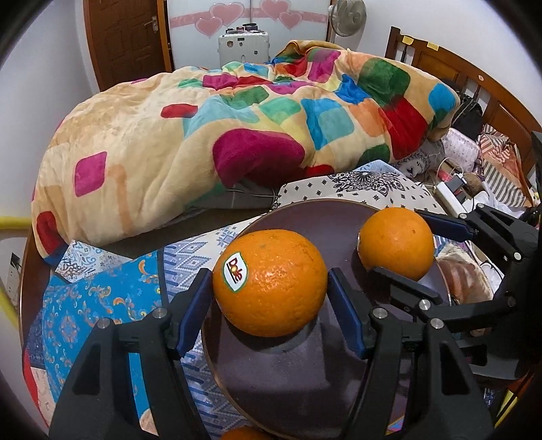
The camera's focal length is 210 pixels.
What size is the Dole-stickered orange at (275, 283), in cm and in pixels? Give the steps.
Real span ≈ 6.1 cm
Edges: (212, 283), (327, 283)
Span in the image = 327 - 212 = 115 px
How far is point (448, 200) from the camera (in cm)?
43.7
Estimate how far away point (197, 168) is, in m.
0.291
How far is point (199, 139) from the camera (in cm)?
29.0
